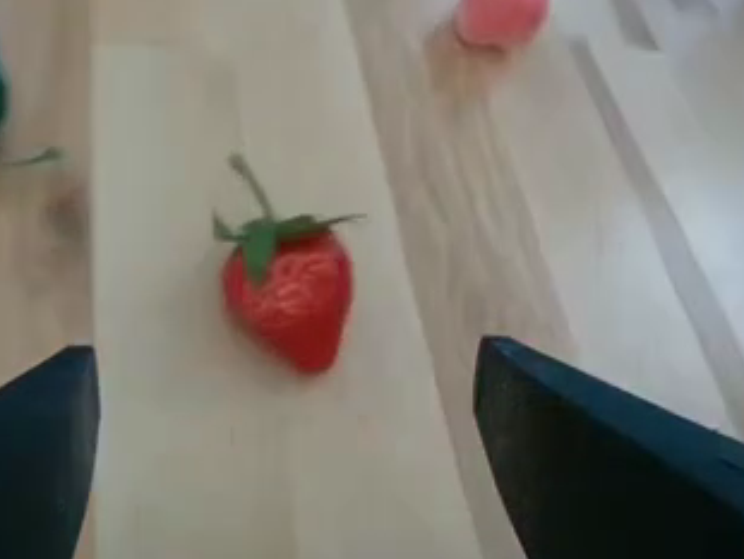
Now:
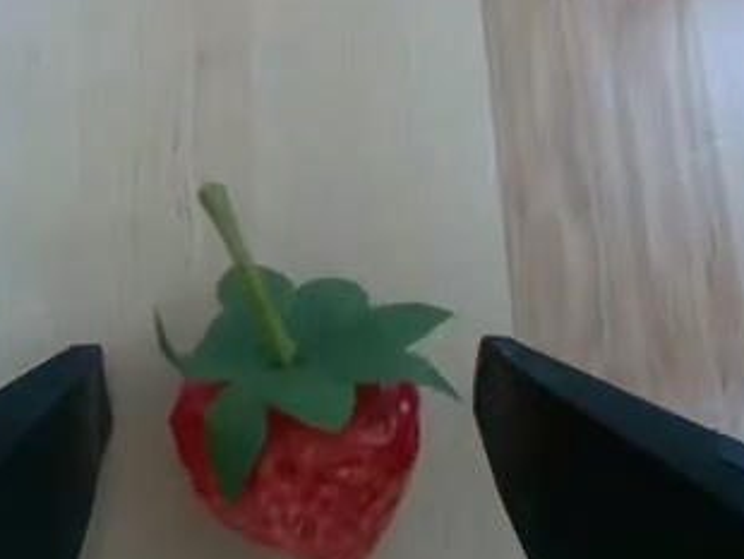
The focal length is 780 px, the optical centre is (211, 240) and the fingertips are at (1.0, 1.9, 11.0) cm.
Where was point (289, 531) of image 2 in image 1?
[289, 303]
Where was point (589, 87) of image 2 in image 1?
[436, 148]
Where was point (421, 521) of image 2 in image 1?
[366, 355]
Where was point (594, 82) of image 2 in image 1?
[439, 146]
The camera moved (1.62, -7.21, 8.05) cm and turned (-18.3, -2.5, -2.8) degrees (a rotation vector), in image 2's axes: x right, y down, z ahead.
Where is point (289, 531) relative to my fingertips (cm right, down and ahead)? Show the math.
Match in image 1: (289, 303)
Lens distortion: small
Without the rotation = (289, 303) rotated by (18.3, 2.5, 2.8) degrees = (329, 55)
Disparity in y = 55 - 531 = -476 px
Pixels from centre = 55 - 240 = -185 px
Depth = (focal length × move down - pixels from centre × move ahead) / disparity = (780 × (-7.21) - (-185) × 8.05) / (-476) = (-5623.8 - (-1489.25)) / (-476) = -4134.55 / (-476) = 8.7 cm
Right of the camera = (x - centre x) × depth / focal length = (289 - 211) × 8.7 / 780 = 0.9 cm
Down from the camera = (y - centre y) × depth / focal length = (531 - 240) × 8.7 / 780 = 3.2 cm
From the fingertips = (right, down, depth) - fingertips = (0.9, 3.2, 8.7) - (1.0, 1.9, 11.0) = (-0.1, 1.3, -2.3) cm
Between the fingers? maybe
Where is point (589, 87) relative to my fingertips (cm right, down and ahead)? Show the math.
Match in image 1: (436, 148)
Lens distortion: small
Without the rotation = (436, 148) rotated by (18.3, 2.5, 2.8) degrees = (508, -114)
Disparity in y = -114 - 87 = -201 px
Pixels from centre = -114 - 240 = -354 px
Depth = (focal length × move down - pixels from centre × move ahead) / disparity = (780 × (-7.21) - (-354) × 8.05) / (-201) = (-5623.8 - (-2849.7)) / (-201) = -2774.1 / (-201) = 13.8 cm
Right of the camera = (x - centre x) × depth / focal length = (589 - 211) × 13.8 / 780 = 6.7 cm
Down from the camera = (y - centre y) × depth / focal length = (87 - 240) × 13.8 / 780 = -2.7 cm
From the fingertips = (right, down, depth) - fingertips = (6.7, -2.7, 13.8) - (1.0, 1.9, 11.0) = (5.7, -4.6, 2.8) cm
Between the fingers? no
